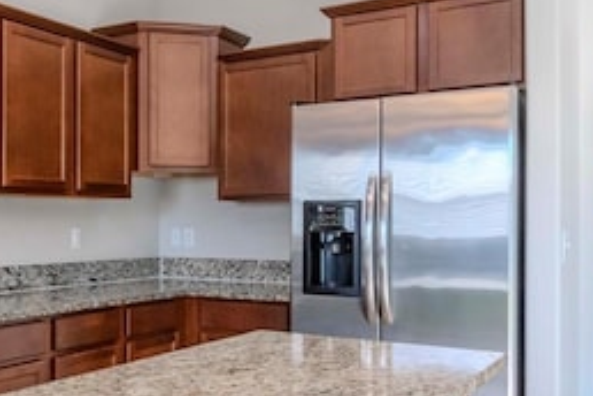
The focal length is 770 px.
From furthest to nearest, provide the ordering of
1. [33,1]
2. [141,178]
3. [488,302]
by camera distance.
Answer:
1. [141,178]
2. [33,1]
3. [488,302]

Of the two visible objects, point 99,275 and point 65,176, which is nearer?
point 65,176

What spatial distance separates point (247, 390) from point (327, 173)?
2.03 metres

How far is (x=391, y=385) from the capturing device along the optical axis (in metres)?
1.66

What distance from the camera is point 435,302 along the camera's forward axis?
3278 millimetres

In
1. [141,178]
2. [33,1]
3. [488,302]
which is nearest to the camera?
[488,302]

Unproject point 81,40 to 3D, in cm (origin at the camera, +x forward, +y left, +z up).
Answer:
(370, 106, 79)

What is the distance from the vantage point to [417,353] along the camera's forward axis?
6.78 feet

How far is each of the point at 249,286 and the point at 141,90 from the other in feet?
4.05

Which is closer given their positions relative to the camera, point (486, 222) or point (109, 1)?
point (486, 222)

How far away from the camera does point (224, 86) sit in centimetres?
425

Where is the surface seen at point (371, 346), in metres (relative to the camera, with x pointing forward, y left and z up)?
(2.13, -0.19, -0.40)

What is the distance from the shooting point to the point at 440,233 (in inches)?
129

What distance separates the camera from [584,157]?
4.13m

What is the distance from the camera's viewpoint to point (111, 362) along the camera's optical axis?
3466 millimetres

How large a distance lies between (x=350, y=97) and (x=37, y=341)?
1.79m

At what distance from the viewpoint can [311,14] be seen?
4559mm

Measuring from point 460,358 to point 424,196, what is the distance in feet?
4.40

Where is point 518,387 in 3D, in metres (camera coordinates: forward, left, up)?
(3.29, -0.85, -0.76)

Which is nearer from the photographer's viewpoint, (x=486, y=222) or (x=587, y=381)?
(x=486, y=222)

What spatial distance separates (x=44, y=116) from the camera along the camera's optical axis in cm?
344

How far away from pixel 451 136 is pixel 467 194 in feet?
0.78

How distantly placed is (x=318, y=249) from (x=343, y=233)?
14 cm
